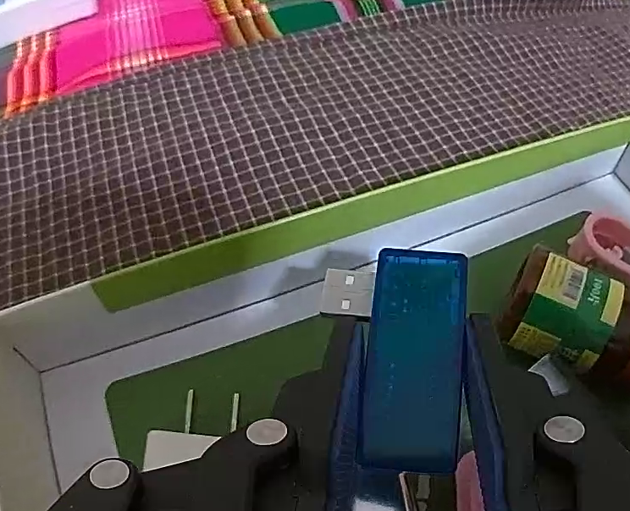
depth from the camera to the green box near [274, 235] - 14.5 cm
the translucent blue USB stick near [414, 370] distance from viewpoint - 10.9 cm
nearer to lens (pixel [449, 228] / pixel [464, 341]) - Pixel [464, 341]
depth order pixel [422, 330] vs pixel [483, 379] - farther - Pixel [422, 330]
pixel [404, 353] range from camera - 11.1 cm
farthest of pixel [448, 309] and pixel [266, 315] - Pixel [266, 315]
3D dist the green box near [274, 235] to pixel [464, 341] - 6.1 cm
